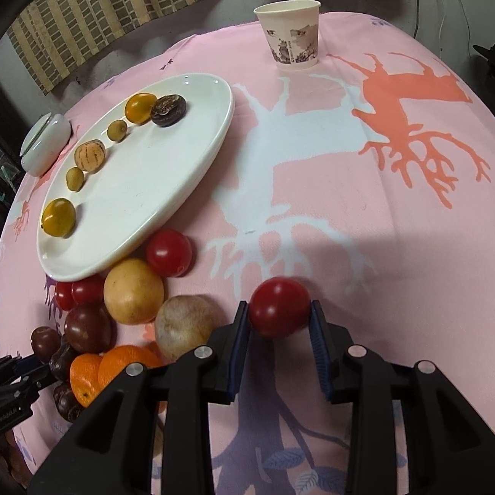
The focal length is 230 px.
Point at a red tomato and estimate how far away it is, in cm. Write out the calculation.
Position in the image: (280, 306)
Edge pixels: (249, 308), (310, 308)
Size in the image = 310 − 249 = 61 px
True size ≈ 3.0 cm
Depth = focal length × true size / size in the image = 230 × 3.0 / 61 = 11.3 cm
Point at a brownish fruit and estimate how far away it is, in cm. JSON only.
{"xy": [186, 325], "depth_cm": 10.5}
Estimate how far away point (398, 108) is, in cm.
15.9
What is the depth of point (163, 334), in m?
0.105
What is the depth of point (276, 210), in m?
0.149
